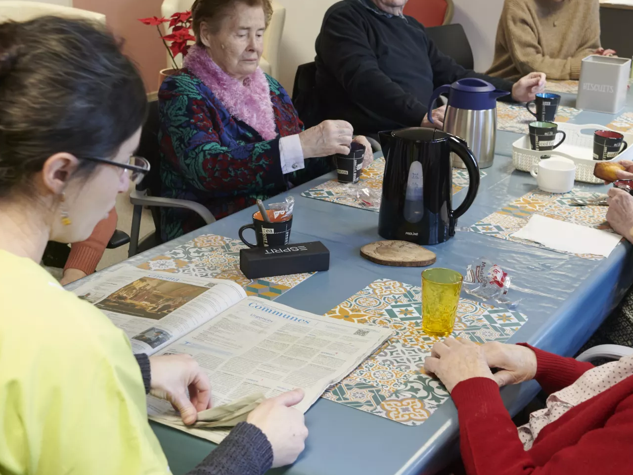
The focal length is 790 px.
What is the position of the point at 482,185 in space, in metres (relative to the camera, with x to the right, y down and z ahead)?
(0.47, -0.15, 2.23)

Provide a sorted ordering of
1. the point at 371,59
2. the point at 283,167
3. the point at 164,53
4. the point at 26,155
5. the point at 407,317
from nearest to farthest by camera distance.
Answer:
the point at 26,155
the point at 407,317
the point at 283,167
the point at 371,59
the point at 164,53

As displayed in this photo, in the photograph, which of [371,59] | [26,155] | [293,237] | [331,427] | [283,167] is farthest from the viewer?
[371,59]

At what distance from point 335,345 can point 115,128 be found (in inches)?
22.2

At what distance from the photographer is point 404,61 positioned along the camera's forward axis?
3.31 meters

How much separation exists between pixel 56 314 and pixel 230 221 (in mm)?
1107

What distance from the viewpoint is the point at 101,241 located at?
2197 mm

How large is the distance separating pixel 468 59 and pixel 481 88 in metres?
2.22

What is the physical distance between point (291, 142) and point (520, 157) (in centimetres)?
70

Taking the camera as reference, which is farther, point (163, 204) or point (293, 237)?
point (163, 204)

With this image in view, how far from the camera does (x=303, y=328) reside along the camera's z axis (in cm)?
136

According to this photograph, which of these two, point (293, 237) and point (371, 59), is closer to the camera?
point (293, 237)

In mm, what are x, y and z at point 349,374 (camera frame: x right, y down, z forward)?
(51, 214, 1231)

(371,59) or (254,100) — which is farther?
(371,59)

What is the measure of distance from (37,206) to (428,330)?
27.9 inches

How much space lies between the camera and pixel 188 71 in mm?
2315

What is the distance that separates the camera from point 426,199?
173cm

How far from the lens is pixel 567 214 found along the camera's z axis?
2000 mm

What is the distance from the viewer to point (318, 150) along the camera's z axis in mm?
2157

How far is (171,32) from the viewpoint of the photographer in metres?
4.97

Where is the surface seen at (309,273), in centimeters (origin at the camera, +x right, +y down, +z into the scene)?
(-1, 7, 162)

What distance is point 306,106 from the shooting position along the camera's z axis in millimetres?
3306

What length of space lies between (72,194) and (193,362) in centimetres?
36
